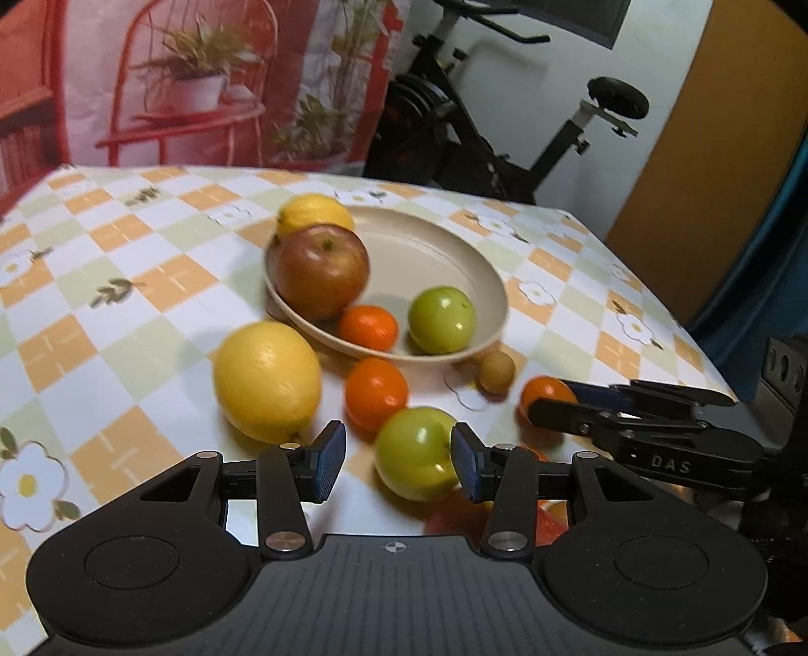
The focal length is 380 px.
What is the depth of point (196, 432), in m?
0.182
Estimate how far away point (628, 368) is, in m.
0.322
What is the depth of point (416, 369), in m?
0.256
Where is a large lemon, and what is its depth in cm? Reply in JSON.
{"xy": [267, 377], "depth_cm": 16.5}
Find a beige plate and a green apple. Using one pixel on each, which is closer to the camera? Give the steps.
Beige plate: at (416, 256), depth ≈ 34.6 cm
Green apple: at (413, 458), depth ≈ 16.7 cm
Depths: 16.7 < 34.6
Answer: green apple
